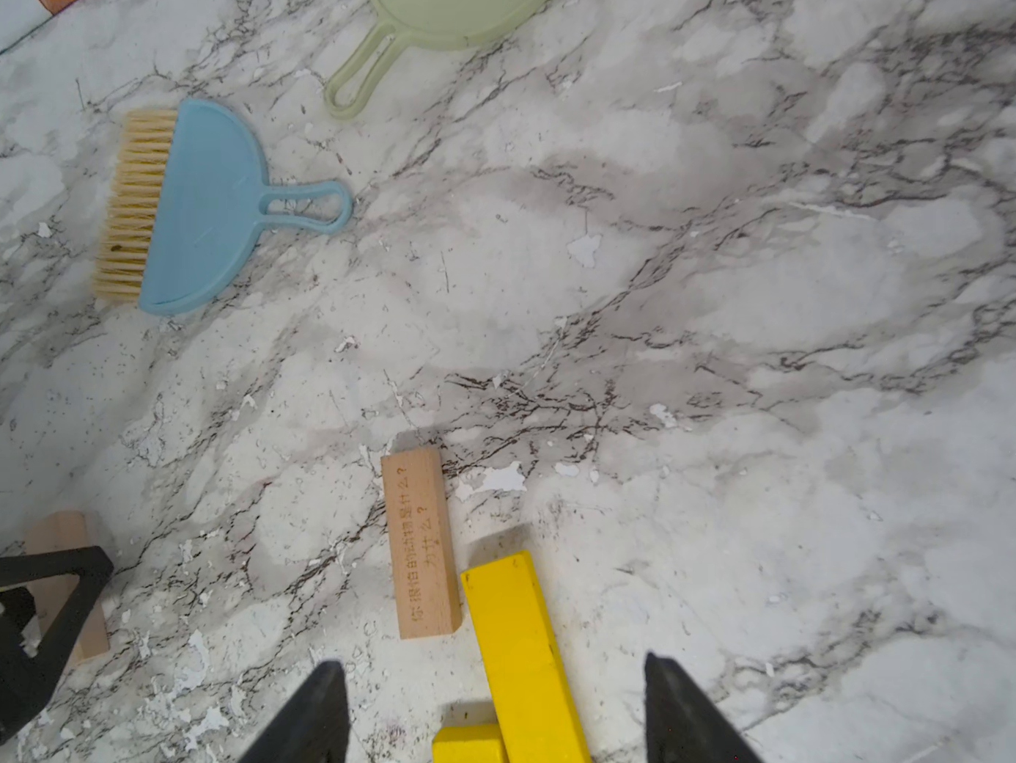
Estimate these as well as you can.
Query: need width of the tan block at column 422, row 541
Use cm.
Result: around 2.8 cm
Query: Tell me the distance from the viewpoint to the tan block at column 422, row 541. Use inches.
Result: around 8.6 in
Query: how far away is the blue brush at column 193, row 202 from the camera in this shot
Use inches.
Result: around 11.1 in
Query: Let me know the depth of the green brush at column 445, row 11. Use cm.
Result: around 26.2 cm
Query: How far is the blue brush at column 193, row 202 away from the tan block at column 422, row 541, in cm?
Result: around 22.5 cm
